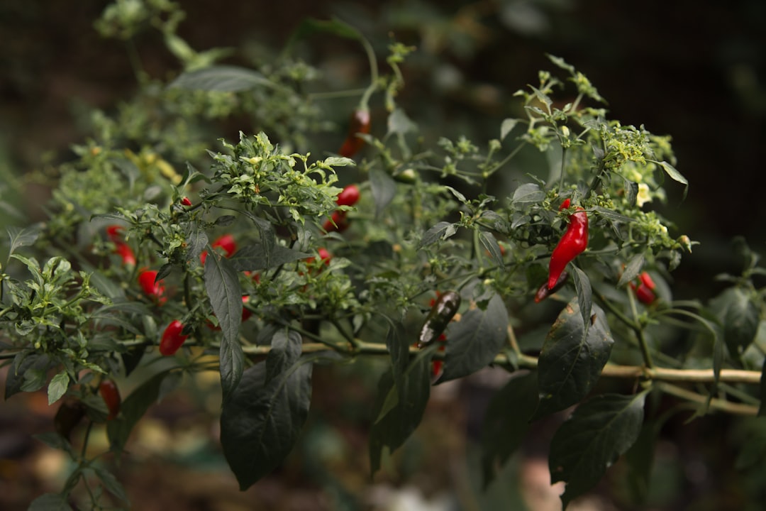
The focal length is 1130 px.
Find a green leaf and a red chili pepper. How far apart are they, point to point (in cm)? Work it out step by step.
Green leaf: pixel (226, 317), depth ≈ 39.7 cm
Red chili pepper: pixel (568, 243), depth ≈ 41.2 cm
Offset across the image ≈ 12.5 cm
Depth offset = 41.2 - 39.7 = 1.5 cm
Straight-line distance = √(offset across the image² + depth offset²) = √(12.5² + 1.5²) = 12.6 cm
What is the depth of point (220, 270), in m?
0.40
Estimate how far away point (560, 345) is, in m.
0.43
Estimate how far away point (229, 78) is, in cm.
56.9
